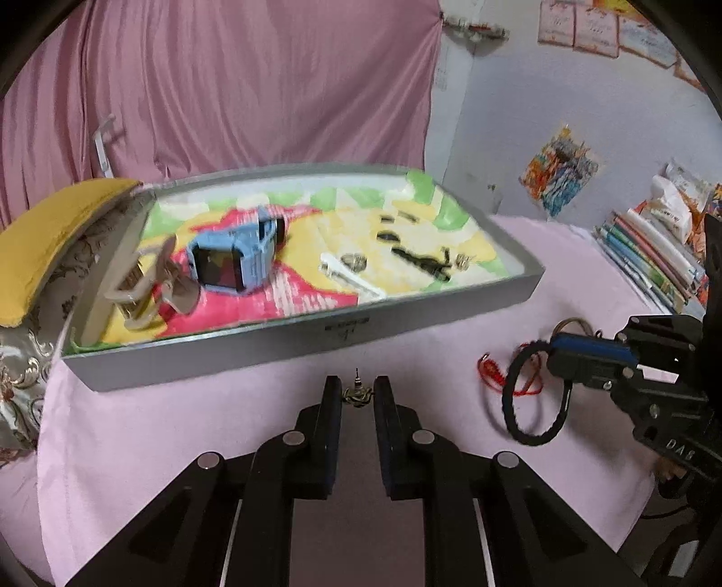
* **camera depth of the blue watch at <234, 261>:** 15 centimeters
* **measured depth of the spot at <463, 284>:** 21 centimeters
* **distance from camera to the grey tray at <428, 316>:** 17 centimeters
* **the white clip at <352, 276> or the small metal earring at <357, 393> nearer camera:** the small metal earring
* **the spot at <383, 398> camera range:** 10 centimeters
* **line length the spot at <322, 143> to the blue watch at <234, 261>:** 120 centimeters
